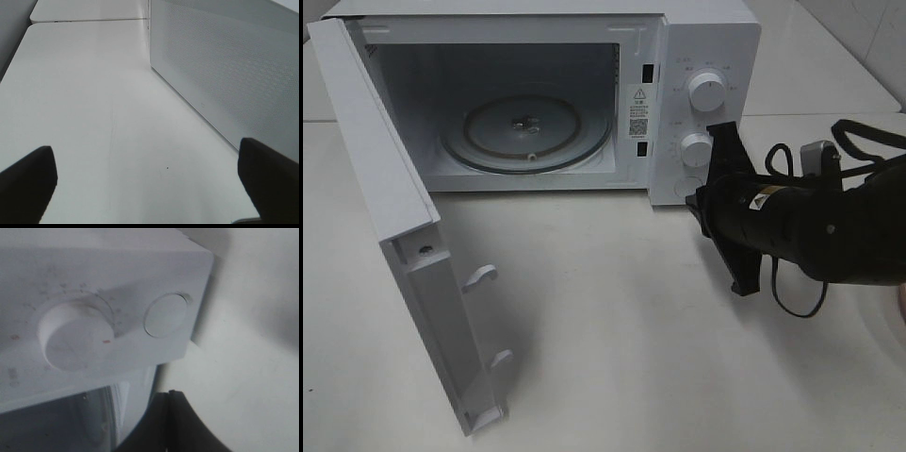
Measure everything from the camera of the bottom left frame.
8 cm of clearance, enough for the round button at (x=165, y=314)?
yes
